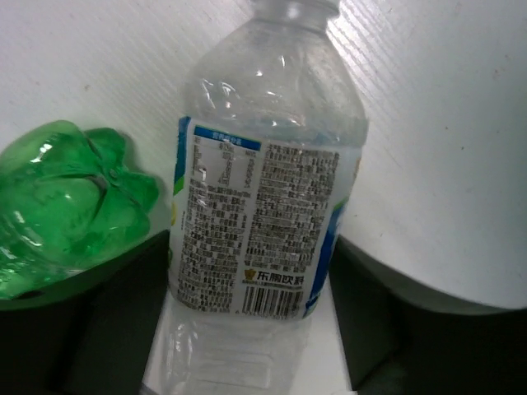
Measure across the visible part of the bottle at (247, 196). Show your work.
Physical size ≈ 6.0 cm
Opposite edges: (173, 190), (345, 205)
Size in the image = √((345 - 173)² + (205 - 190)²) = 173 px
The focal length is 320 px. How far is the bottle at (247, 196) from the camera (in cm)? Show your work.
Depth = focal length · physical size / size in the image = 320 · 6.0 / 173 = 11.1 cm
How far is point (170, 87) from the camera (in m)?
0.15
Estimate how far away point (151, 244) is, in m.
0.12
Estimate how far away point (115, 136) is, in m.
0.14
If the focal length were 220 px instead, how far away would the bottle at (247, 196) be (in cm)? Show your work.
Depth = focal length · physical size / size in the image = 220 · 6.0 / 173 = 7.6 cm
